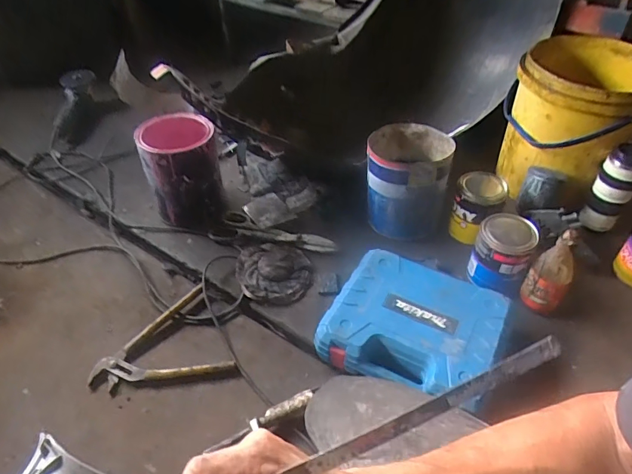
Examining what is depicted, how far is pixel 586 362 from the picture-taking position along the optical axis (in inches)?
27.78

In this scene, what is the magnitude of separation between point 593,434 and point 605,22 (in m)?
0.871

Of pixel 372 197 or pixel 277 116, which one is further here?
pixel 277 116

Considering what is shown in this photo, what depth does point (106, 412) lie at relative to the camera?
0.694m

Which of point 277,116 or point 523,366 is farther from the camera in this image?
point 277,116

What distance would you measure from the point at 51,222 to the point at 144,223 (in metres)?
0.232

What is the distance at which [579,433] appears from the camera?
32.1 cm

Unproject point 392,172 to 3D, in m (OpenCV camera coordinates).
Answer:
(0.144, -0.123, 0.828)

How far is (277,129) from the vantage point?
129.2cm

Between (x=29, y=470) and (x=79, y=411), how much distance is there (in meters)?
0.449

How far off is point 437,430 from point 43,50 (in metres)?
1.632

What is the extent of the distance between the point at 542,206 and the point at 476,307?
11.43 inches

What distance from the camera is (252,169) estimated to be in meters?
1.107

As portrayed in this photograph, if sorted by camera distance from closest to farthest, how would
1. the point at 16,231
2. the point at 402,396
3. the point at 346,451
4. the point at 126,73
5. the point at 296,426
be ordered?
the point at 346,451, the point at 402,396, the point at 296,426, the point at 16,231, the point at 126,73

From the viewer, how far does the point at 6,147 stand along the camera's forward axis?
1.221m

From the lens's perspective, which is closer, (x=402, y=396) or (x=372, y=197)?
(x=402, y=396)

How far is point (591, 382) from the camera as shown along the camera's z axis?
692 mm

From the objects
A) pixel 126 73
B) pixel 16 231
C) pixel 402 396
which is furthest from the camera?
pixel 126 73

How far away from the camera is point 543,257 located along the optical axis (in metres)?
0.740

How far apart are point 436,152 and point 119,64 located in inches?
32.91

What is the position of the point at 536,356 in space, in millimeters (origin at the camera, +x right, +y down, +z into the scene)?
(133, 72, 264)

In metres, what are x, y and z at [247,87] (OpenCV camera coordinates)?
(-0.171, -0.370, 1.082)

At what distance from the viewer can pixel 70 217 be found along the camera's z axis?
102.9 cm
